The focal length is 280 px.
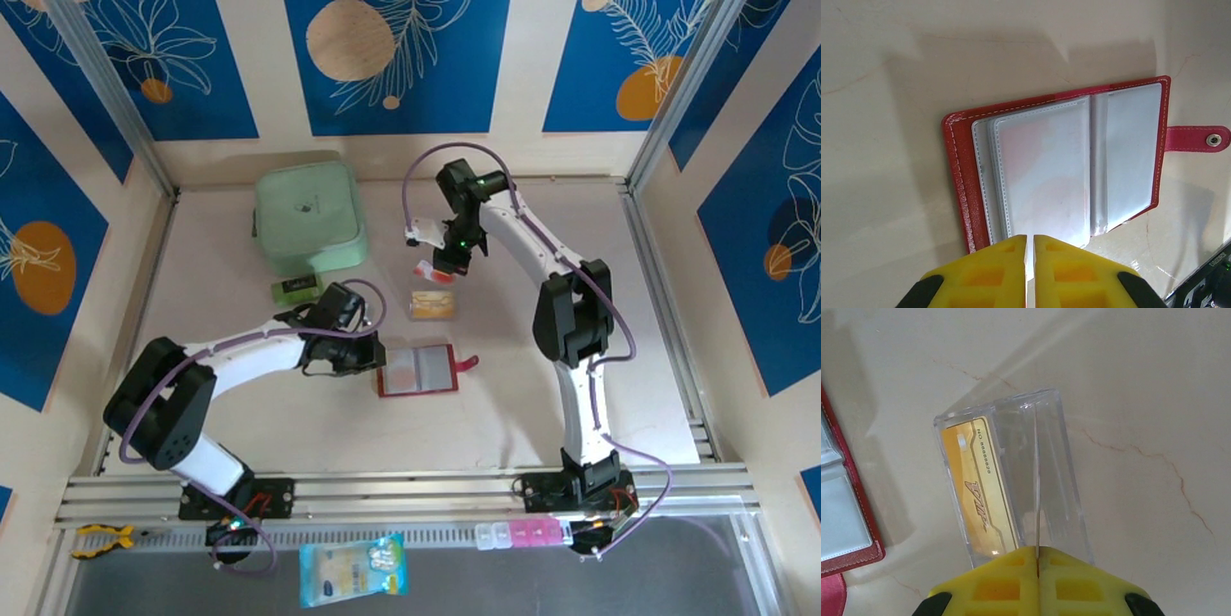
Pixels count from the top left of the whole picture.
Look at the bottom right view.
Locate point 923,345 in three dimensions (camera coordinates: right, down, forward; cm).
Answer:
(-6.8, -7.7, 18.7)

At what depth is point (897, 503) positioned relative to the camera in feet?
0.668

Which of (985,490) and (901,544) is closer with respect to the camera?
(985,490)

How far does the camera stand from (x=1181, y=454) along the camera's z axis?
191mm

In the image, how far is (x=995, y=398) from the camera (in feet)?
0.623

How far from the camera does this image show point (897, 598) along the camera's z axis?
0.704 ft

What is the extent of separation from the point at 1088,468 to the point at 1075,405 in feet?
0.145

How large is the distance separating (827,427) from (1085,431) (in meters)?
0.173

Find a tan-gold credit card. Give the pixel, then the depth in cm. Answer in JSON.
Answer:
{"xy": [978, 496], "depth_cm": 17.0}

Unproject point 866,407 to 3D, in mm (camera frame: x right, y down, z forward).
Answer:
(-109, -37, 194)

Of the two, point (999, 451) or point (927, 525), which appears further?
point (927, 525)

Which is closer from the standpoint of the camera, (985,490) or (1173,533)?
(985,490)

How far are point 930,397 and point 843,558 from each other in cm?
13.0

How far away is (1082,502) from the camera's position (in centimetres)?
19.9

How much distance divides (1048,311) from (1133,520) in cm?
15.3

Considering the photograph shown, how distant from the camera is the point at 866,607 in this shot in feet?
0.711

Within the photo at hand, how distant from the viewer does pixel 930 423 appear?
7.64 inches

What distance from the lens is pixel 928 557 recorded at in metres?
0.209
